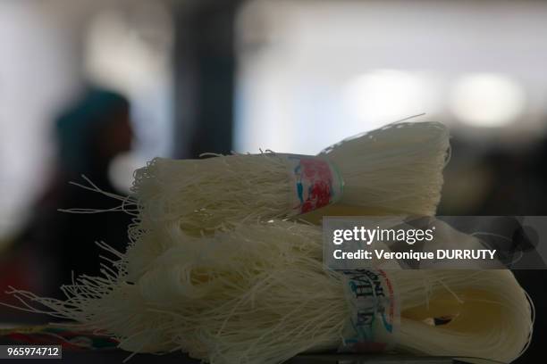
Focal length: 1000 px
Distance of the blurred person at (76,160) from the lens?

336.3 cm

